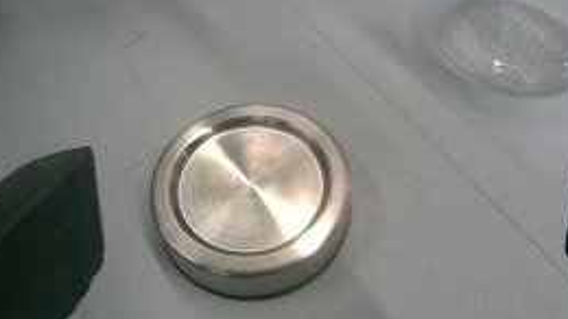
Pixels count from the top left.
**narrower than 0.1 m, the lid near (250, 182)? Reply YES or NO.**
YES

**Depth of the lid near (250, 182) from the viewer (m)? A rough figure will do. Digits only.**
0.17

